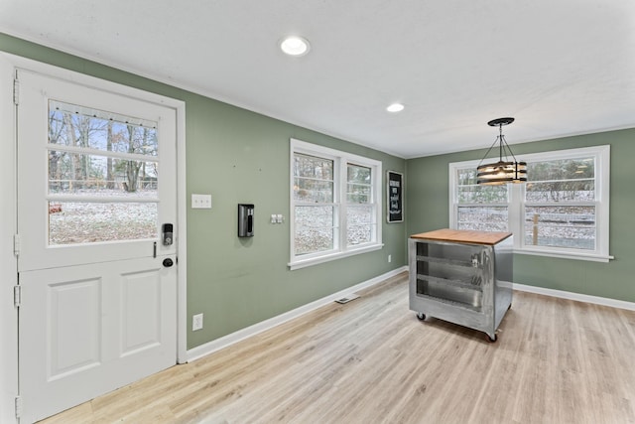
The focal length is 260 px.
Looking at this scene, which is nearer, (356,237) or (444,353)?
(444,353)

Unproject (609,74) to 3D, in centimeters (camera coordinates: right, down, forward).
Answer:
(228, -107, 206)

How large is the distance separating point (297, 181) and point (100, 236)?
2042mm

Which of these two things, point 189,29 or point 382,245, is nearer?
point 189,29

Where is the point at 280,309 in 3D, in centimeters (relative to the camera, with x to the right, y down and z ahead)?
(-43, 112, 304)

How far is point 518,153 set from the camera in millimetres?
4199

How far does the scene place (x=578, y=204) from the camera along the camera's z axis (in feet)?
12.3

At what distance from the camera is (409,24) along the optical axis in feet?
4.93

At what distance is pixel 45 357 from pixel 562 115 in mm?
5119

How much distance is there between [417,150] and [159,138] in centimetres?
415

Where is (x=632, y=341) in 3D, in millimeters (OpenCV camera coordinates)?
(3109, 1273, 2605)

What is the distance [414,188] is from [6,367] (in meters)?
5.57

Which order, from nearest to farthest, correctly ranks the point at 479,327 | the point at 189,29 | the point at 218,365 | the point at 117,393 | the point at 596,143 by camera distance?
the point at 189,29, the point at 117,393, the point at 218,365, the point at 479,327, the point at 596,143

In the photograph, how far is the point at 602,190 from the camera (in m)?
3.60

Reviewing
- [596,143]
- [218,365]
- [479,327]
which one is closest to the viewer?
[218,365]

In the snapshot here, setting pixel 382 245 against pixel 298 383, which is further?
pixel 382 245

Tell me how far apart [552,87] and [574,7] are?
1159 millimetres

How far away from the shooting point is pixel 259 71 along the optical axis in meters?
2.05

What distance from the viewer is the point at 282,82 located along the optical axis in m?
2.23

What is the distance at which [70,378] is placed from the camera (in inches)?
69.7

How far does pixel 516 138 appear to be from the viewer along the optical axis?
400cm

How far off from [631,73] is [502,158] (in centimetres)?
240

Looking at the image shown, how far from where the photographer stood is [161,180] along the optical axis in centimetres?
212
